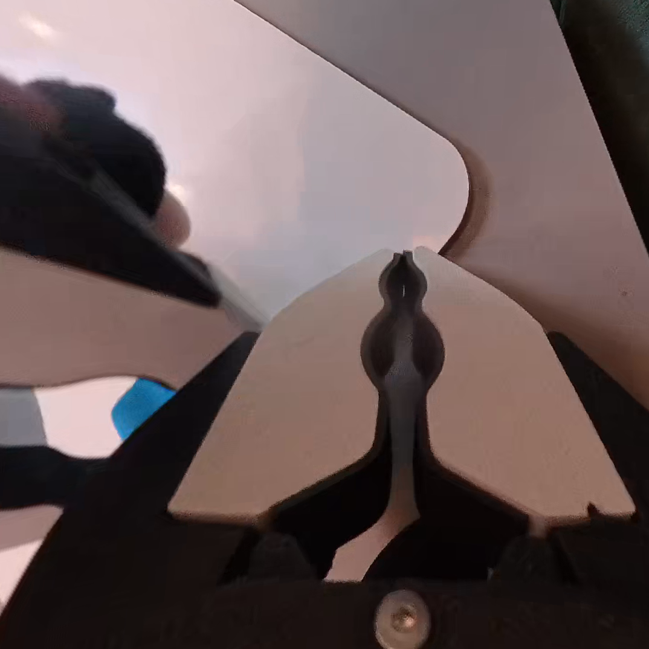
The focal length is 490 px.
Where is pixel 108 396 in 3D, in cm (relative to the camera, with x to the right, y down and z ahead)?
(-7.6, 2.5, 20.1)

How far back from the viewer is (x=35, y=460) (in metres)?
0.132

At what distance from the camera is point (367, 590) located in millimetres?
55

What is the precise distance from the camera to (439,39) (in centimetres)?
14.7

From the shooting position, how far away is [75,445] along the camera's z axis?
206 mm

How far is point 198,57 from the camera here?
0.651 feet

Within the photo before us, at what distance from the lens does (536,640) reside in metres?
0.048

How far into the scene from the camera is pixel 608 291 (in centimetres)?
11.7

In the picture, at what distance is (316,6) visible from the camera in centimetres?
17.3

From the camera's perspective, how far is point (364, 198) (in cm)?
15.5
